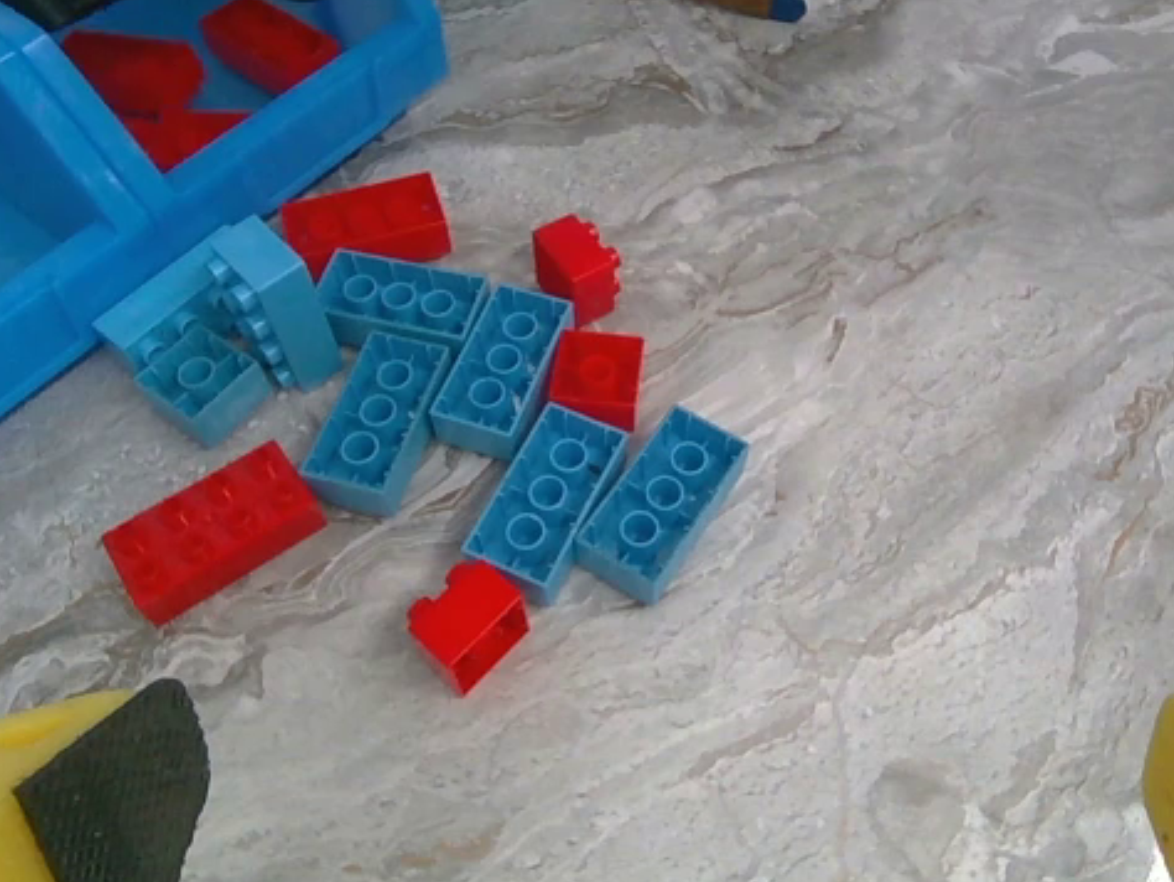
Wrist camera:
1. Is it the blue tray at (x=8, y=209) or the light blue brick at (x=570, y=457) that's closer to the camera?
the light blue brick
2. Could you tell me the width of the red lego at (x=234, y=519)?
3.5 centimetres
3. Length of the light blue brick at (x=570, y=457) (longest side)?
6.2 centimetres
